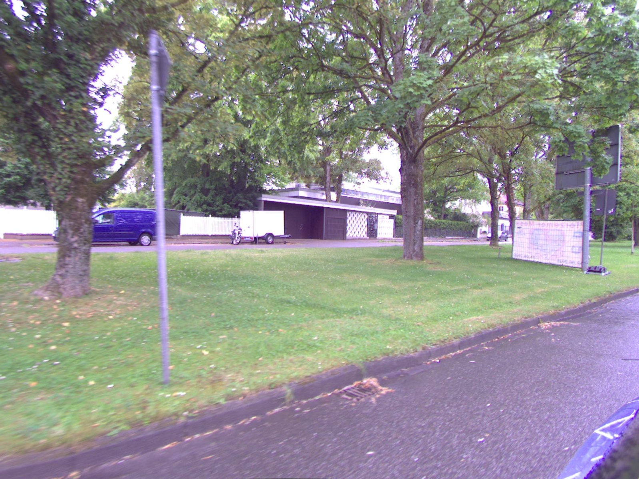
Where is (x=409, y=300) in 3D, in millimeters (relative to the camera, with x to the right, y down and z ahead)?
(1824, 1191, 8263)

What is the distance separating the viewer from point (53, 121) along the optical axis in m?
5.82

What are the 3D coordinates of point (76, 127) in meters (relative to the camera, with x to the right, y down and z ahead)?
(-3.87, -1.71, 6.02)

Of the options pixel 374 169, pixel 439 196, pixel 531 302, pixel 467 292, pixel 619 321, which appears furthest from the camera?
pixel 439 196

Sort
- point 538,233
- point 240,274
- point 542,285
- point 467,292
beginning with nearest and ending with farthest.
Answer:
point 467,292
point 240,274
point 542,285
point 538,233

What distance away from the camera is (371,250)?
18.8 m

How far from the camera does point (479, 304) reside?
8023 millimetres

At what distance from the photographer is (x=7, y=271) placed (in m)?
8.18

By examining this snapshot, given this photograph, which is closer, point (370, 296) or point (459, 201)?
point (370, 296)

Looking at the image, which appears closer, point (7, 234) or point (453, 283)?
point (453, 283)

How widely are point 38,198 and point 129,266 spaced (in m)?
4.20

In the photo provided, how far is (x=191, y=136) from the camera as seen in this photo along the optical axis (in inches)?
226

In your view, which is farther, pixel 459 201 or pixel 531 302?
pixel 459 201

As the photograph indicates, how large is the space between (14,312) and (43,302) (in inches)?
17.0

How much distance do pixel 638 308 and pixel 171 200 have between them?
1107 inches

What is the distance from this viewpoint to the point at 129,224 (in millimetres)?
18534

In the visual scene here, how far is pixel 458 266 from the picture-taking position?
13633 millimetres

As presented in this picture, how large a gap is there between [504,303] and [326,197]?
33.8 meters

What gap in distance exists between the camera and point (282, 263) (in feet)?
40.5

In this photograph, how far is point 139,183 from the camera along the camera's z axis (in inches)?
1965

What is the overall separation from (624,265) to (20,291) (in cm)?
2054

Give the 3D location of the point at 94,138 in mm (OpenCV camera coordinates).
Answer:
(-3329, -1435, 5622)

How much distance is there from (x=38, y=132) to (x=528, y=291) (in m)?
10.9
